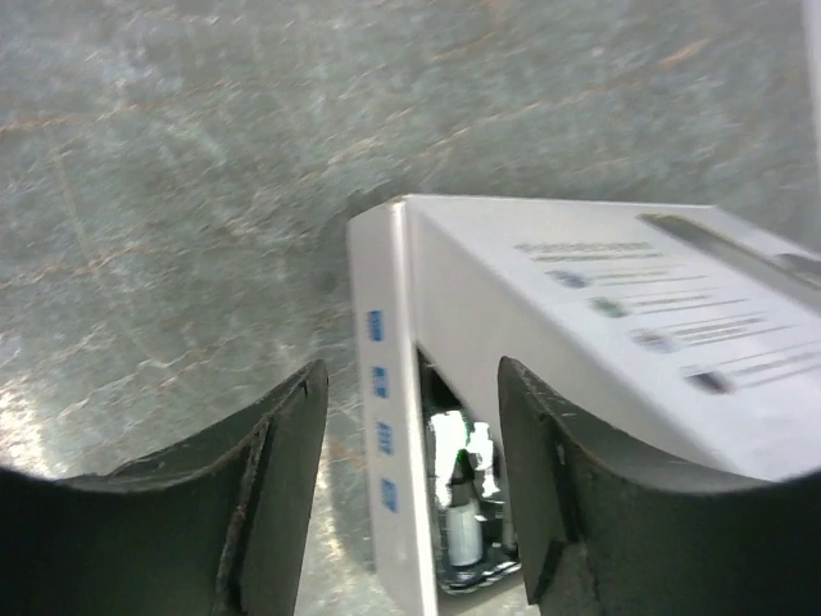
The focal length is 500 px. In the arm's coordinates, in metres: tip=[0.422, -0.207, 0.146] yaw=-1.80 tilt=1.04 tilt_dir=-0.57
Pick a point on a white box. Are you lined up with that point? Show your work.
White box: pixel (668, 317)
Spot straight below the gripper: (291, 361)
Gap right in the image ≈ 0.090 m
Gap up in the image ≈ 0.017 m
Image right, in the arm's axes = (cos(yaw), sin(yaw)) = (cos(-1.80), sin(-1.80)) = (-0.227, -0.974)
Image up, in the arm's axes = (-sin(yaw), cos(yaw)) = (0.974, -0.227)
Move = gap right × image right + gap up × image up = 0.090 × (-0.227, -0.974) + 0.017 × (0.974, -0.227) = (-0.004, -0.092) m
Target = tip + move = (0.422, -0.207) + (-0.004, -0.092) = (0.418, -0.299) m
Distance to move = √((-0.004)² + (-0.092)²) = 0.092 m
Lined up (within 0.02 m)? 0.092 ≥ 0.02, so no
